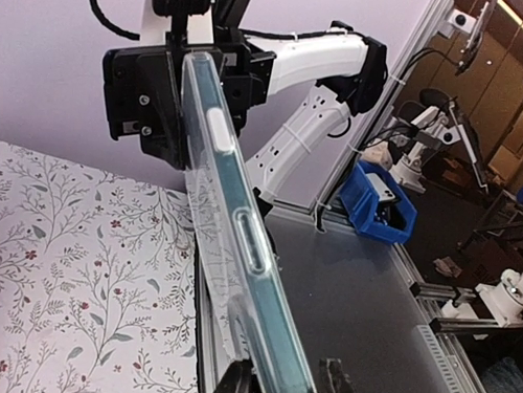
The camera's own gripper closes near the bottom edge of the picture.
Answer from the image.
> How far to the side of the end effector does the phone case at pixel x=249, y=299 lie (centimetres)? Spell it out.
One centimetre to the left.
> Using the camera on the wrist, should the hand be nudged up or down to point right at the phone case at pixel x=249, y=299?
Up.
